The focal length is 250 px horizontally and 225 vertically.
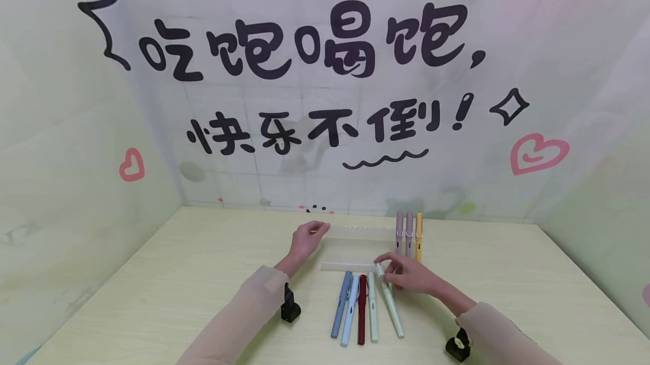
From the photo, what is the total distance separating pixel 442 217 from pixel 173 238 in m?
0.704

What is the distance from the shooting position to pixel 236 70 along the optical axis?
48.9 cm

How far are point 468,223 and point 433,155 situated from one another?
0.882ft

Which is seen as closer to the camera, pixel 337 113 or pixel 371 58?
pixel 371 58

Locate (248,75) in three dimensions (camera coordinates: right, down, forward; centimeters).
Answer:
(-14.9, -23.3, 49.7)

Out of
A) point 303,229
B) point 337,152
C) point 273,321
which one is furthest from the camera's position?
point 337,152

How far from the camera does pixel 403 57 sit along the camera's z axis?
1.497 feet

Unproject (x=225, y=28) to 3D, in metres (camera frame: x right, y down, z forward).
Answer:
(-0.176, -0.303, 0.448)

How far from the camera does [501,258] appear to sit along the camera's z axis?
578mm

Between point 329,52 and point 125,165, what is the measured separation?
0.480 m

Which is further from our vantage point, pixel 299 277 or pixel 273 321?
pixel 299 277

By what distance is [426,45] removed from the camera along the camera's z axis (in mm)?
442

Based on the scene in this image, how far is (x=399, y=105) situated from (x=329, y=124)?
0.154m

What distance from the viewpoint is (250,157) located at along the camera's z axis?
61.7 centimetres

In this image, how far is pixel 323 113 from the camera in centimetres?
53.7

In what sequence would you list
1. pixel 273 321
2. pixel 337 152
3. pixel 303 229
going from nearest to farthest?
1. pixel 273 321
2. pixel 303 229
3. pixel 337 152

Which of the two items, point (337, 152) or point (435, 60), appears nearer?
point (435, 60)

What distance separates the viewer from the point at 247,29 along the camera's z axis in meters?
0.446

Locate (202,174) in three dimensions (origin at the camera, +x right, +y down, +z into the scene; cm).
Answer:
(-31.9, -2.2, 66.8)

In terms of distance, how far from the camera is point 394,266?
0.506m

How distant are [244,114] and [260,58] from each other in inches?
5.23

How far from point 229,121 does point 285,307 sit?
42.8 cm

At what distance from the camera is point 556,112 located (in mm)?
493
